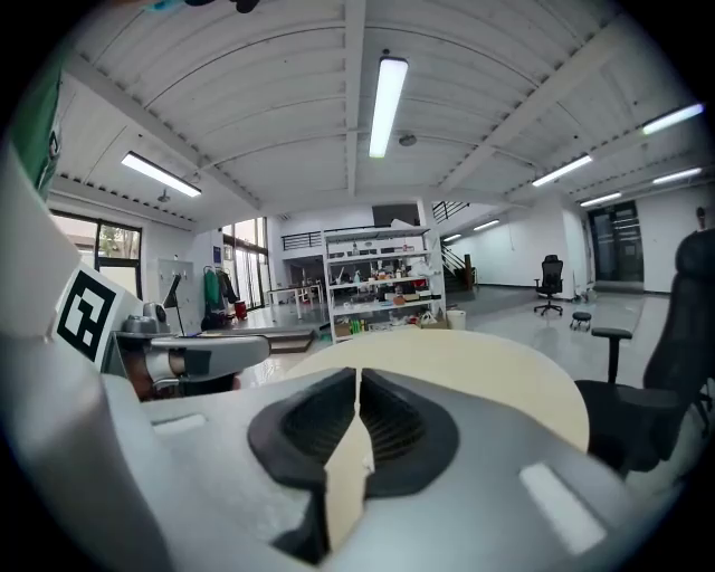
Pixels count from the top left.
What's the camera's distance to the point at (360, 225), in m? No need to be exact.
5.64

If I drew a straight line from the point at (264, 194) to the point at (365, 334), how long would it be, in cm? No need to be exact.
322

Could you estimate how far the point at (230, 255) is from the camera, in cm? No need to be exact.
471

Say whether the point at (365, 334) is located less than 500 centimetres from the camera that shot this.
Yes

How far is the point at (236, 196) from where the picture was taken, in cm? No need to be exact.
224

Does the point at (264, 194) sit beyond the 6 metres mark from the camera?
No

